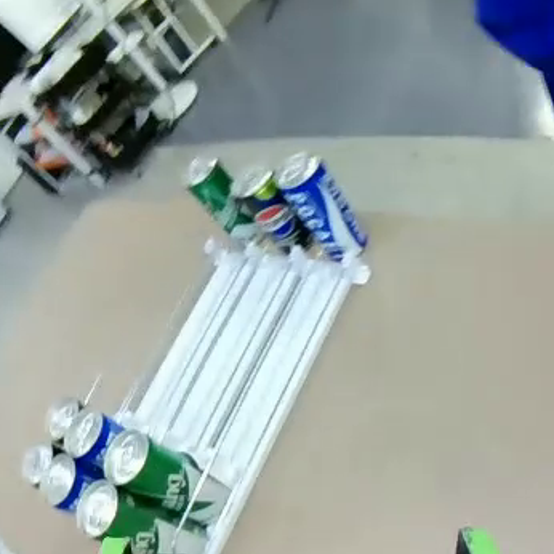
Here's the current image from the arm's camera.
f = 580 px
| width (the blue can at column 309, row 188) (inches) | 2.0 |
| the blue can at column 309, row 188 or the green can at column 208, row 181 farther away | green can |
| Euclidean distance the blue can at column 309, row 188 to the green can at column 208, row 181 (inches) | 6.1 |
